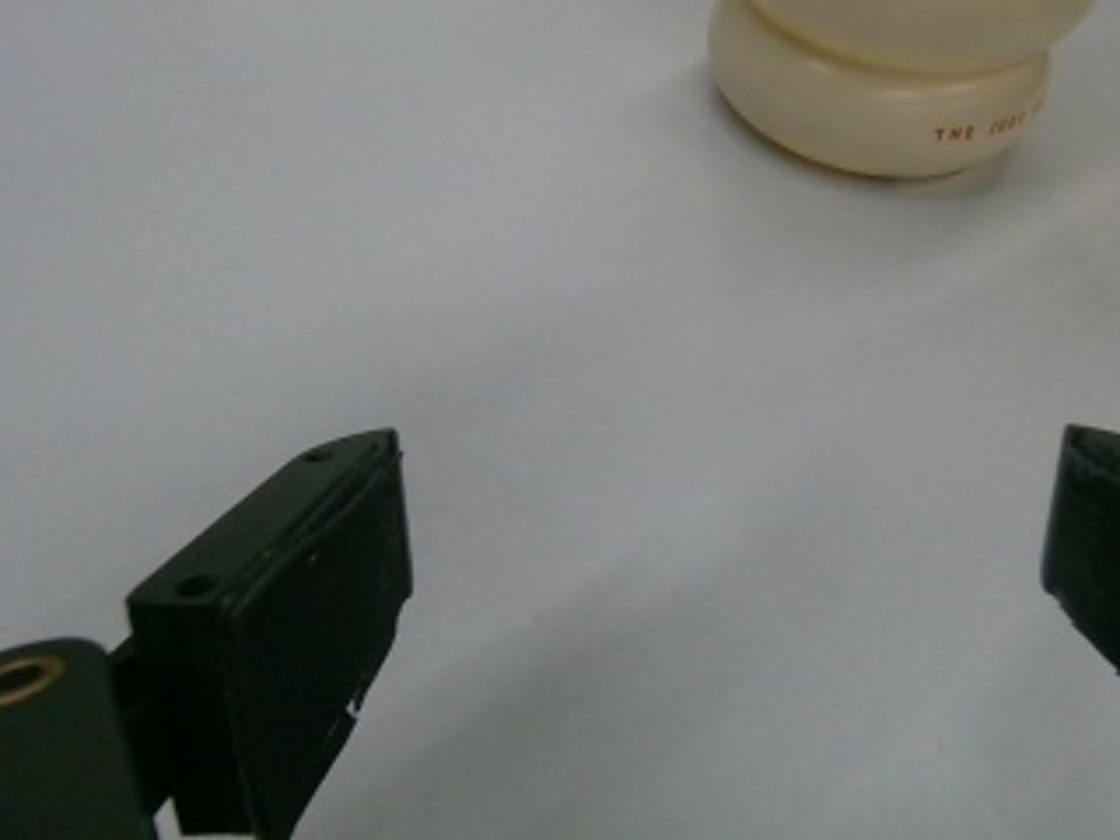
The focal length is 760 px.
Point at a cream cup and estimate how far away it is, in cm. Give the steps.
Location: (883, 106)
Edges: (722, 91), (1044, 91)
Apparent size = 1044 − 722 = 322 px
True size ≈ 9.0 cm
Distance = focal length × true size ÷ apparent size = 760 × 9.0 ÷ 322 = 21.2 cm
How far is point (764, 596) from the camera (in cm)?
14.4
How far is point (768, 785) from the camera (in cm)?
12.4
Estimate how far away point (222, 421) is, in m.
0.157
